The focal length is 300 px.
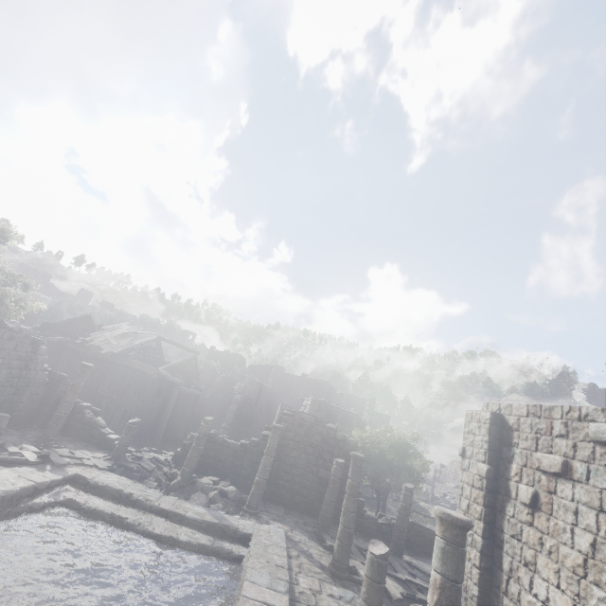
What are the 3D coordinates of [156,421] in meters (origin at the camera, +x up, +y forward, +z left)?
(-10.31, 26.28, 12.69)

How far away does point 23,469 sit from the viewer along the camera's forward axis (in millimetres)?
10203

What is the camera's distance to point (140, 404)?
80.4 ft

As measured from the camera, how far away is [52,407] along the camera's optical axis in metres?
17.2

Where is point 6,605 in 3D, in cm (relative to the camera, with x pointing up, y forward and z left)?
(-584, 585, 573)

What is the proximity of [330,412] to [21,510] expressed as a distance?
40048 millimetres

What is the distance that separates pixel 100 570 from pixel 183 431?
85.3ft

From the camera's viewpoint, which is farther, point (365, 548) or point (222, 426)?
point (222, 426)

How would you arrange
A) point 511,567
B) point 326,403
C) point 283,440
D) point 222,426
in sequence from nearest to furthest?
point 511,567 → point 283,440 → point 222,426 → point 326,403

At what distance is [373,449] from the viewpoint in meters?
27.5

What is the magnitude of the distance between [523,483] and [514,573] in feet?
6.42

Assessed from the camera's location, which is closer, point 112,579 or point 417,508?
point 112,579

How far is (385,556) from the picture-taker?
26.3 ft

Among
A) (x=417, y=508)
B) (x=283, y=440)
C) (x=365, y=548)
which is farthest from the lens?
(x=417, y=508)

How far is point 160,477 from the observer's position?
13.9 metres

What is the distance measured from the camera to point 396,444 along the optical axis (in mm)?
27625

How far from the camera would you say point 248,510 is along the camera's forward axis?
13.9 meters

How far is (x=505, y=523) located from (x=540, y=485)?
4.96 ft

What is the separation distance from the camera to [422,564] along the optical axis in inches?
586

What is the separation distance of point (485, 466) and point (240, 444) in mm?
12803

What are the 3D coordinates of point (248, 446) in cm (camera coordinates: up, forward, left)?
(-819, 1730, 311)

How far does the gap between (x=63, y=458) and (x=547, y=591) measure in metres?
16.0

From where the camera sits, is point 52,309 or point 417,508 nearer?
point 417,508
